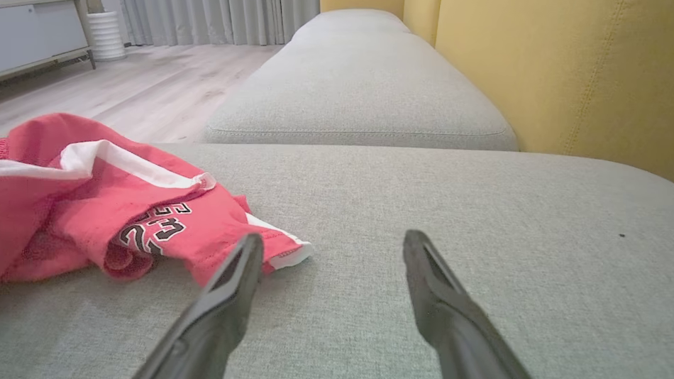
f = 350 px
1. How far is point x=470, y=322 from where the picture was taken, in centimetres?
~7.1 centimetres
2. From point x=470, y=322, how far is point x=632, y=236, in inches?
~10.8 inches
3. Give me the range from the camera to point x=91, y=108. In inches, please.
~71.2 inches
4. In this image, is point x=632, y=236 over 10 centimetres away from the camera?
Yep
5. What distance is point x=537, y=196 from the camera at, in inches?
~12.3 inches
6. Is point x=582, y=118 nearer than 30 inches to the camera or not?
Yep
